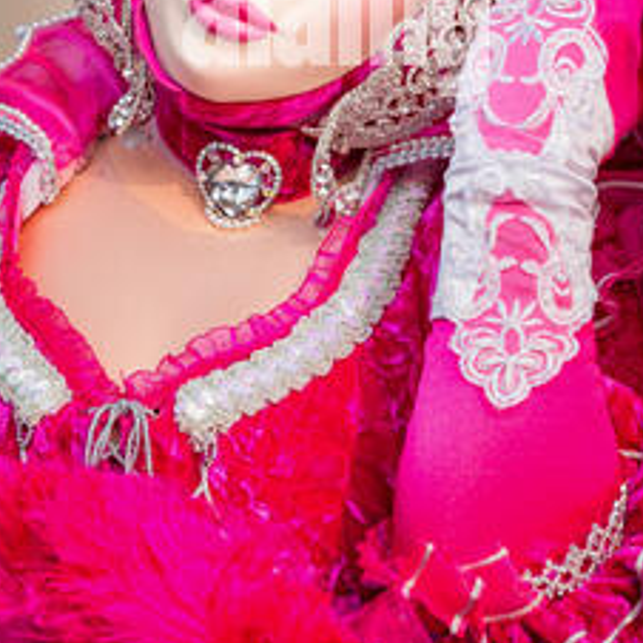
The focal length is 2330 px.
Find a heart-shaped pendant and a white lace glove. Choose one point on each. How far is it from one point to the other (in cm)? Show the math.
Heart-shaped pendant: pixel (237, 183), depth ≈ 114.8 cm
White lace glove: pixel (541, 149), depth ≈ 99.8 cm
Difference in the image plane ≈ 13.9 cm
Depth difference = 114.8 - 99.8 = 15.0 cm
Distance = √(difference in the image plane² + depth difference²) = √(13.9² + 15.0²) = 20.5 cm
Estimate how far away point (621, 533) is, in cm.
101.6
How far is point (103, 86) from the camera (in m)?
1.229
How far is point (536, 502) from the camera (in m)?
0.985
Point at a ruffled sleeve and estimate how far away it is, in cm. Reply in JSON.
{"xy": [556, 596], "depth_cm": 98.7}
